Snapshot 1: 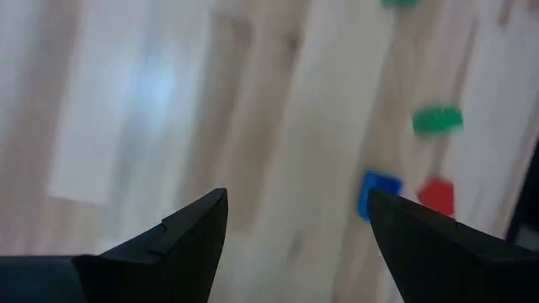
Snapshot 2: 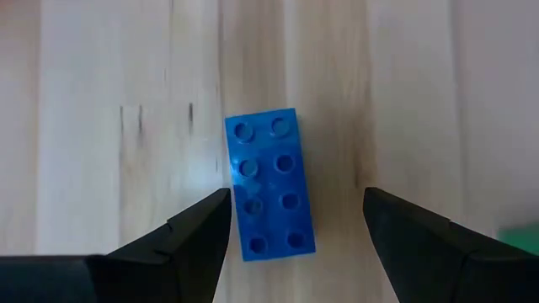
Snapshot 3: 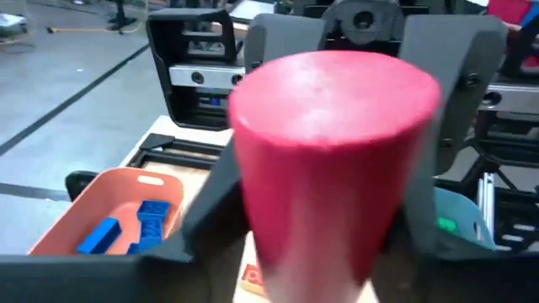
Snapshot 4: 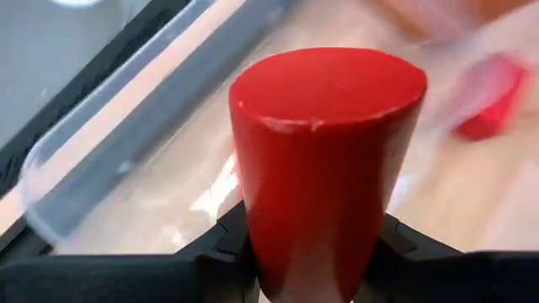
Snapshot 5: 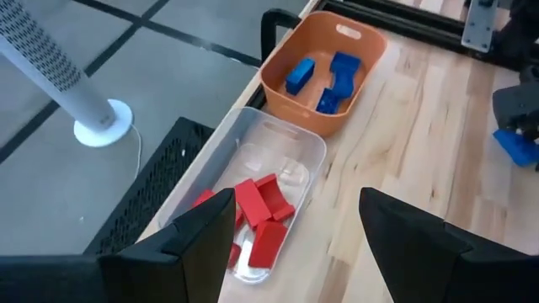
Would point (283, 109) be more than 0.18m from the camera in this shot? Yes.
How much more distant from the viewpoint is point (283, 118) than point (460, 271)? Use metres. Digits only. 0.380
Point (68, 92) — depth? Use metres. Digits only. 1.145
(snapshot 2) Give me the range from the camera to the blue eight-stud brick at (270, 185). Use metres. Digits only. 0.115
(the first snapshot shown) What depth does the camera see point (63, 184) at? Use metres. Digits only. 0.221
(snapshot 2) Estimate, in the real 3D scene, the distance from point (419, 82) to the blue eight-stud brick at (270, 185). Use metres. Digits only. 0.095
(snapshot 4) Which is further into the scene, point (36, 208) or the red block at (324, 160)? point (36, 208)
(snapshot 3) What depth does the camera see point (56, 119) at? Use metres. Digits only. 2.023
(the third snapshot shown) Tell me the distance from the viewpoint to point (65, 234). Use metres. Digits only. 0.379
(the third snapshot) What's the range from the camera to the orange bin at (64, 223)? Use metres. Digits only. 0.380
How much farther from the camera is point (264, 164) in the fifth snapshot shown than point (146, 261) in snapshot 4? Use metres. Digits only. 0.385
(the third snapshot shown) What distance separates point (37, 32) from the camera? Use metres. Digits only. 3.402
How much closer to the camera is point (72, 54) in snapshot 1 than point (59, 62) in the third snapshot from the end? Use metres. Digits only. 2.615
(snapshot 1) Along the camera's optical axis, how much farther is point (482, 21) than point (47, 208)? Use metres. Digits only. 0.076
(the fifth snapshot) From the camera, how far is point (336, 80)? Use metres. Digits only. 0.460
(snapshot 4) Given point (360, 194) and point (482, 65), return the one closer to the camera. point (360, 194)
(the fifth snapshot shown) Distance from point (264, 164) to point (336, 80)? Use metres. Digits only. 0.189
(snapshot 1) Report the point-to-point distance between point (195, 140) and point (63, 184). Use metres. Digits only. 0.112
